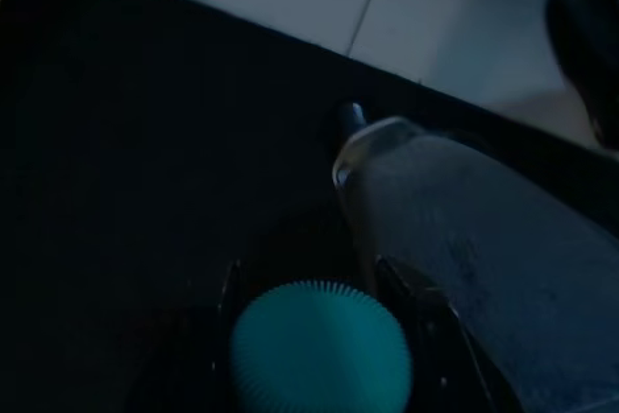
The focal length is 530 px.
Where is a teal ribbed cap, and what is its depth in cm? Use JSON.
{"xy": [319, 354], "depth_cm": 7.6}
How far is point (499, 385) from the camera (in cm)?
7.2
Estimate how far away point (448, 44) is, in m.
0.58
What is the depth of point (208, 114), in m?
0.62
